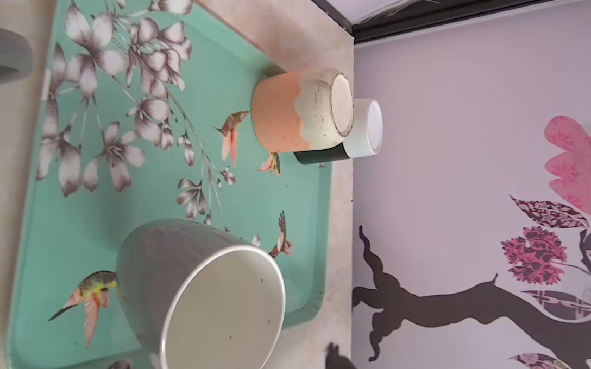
sensor-to-spot at pixel (29, 294) distance (millimetres): 214
the spot at pixel (244, 172) vs the spot at pixel (394, 115) nearer: spot at pixel (244, 172)
the spot at pixel (502, 242) depth from viewpoint (millimetres): 694
distance between the spot at pixel (340, 123) and the spot at pixel (244, 172) (millimetres): 119
